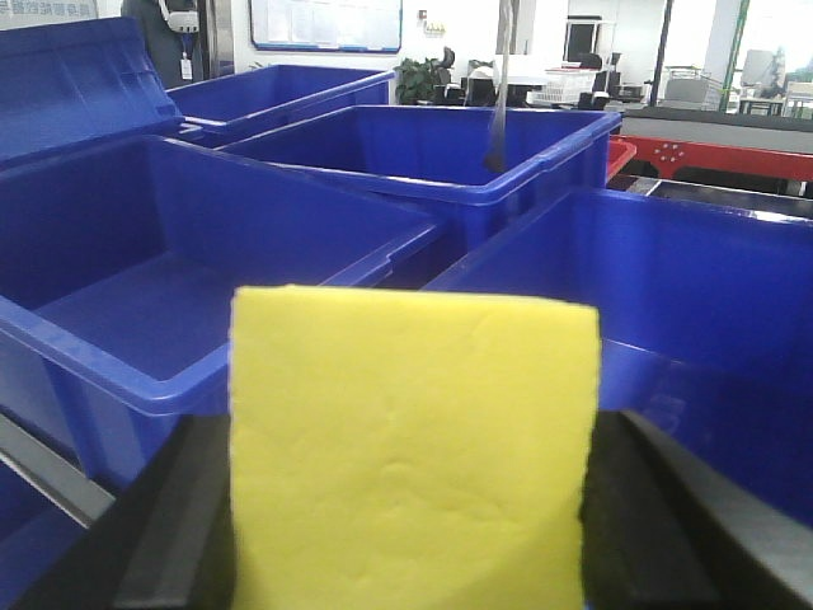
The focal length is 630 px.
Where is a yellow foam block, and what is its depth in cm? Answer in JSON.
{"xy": [412, 431], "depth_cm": 9.0}
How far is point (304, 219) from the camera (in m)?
0.711
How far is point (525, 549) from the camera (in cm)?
9.3
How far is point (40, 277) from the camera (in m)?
0.777
